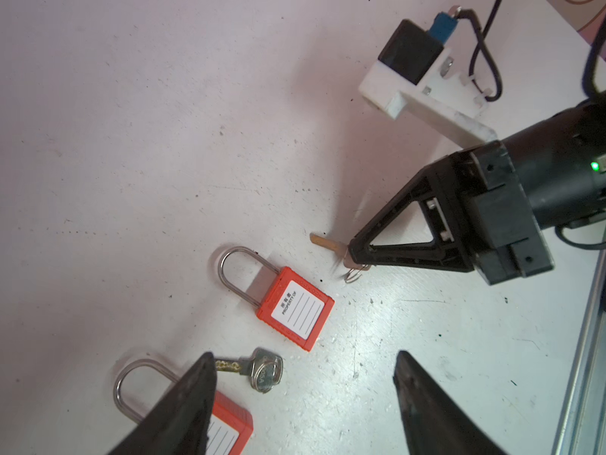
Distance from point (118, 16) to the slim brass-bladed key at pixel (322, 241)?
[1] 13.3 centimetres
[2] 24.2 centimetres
2
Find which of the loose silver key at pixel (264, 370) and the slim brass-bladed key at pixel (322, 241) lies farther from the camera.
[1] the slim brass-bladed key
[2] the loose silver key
1
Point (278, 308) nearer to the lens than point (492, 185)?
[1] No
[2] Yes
1
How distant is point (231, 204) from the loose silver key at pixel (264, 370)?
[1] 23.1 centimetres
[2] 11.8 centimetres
2
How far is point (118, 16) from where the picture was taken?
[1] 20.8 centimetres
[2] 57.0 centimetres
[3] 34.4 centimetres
1
